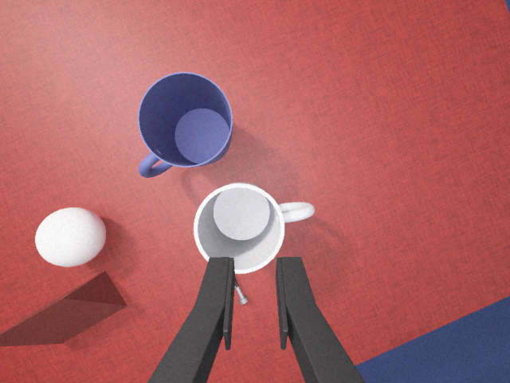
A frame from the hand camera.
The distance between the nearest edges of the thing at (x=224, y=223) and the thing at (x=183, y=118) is 24 millimeters.
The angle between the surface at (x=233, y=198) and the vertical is 90°.
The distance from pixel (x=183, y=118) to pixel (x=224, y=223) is 131 millimeters.
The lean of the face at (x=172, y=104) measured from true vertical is 4°.
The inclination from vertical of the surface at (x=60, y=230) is 65°.
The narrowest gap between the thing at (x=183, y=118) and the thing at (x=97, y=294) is 133 millimeters.
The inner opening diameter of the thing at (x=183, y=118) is 77 millimeters.
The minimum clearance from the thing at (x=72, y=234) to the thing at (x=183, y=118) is 78 millimeters.
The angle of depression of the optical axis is 87°.
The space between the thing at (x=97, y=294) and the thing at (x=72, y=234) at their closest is 20 millimeters.
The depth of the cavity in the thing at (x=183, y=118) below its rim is 89 millimeters.
